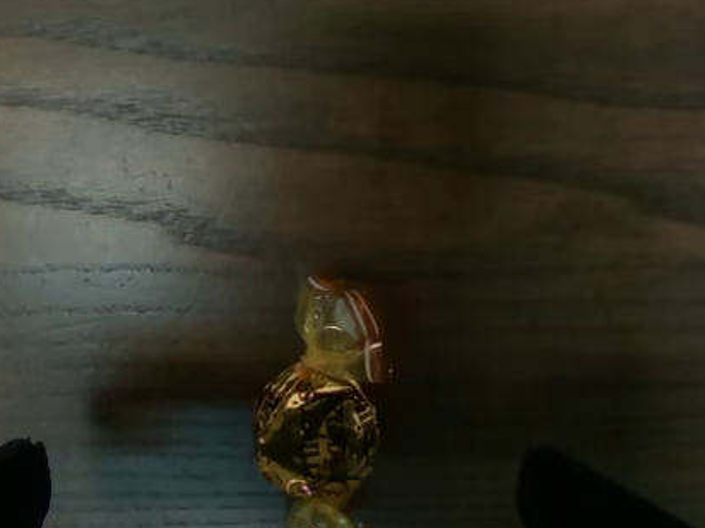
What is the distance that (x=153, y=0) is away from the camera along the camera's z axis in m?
0.097

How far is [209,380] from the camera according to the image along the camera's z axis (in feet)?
0.351

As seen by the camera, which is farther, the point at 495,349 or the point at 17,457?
the point at 495,349

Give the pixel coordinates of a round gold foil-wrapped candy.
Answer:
(319, 436)

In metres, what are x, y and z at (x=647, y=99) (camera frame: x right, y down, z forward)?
(0.053, -0.030, 0.107)

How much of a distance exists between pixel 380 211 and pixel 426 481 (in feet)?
0.180

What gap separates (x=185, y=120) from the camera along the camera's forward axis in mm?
100

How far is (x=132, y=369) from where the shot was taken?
0.105 metres

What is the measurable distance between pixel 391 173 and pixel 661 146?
0.049 meters

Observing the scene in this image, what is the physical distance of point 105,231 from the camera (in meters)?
0.102

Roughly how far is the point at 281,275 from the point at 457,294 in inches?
1.32

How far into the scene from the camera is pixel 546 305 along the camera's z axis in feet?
0.363

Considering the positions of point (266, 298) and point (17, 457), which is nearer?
point (17, 457)

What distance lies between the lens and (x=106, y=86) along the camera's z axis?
0.098 meters

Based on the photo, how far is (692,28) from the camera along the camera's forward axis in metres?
0.106

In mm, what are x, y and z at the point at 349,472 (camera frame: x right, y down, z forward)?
(-1, 36, 97)

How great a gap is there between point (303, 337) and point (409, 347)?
0.022 meters
